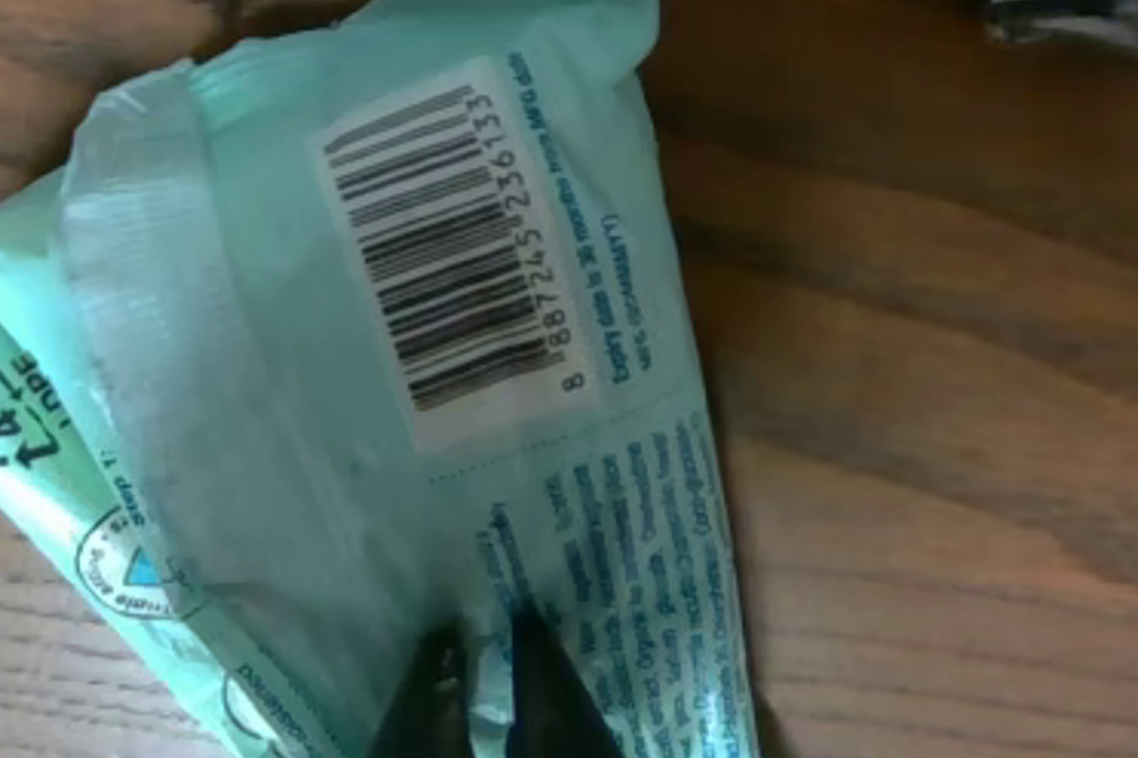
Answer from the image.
> Width of the barcode located at (x=424, y=154) please. Tell me briefly.
Around 1.7 centimetres across.
> Please tell me how long the barcode located at (x=424, y=154) is. Tell me briefly.
Somewhere around 3.0 centimetres.
> Depth reading at the teal snack packet? Answer in a sentence.
Its depth is about 8.6 centimetres.
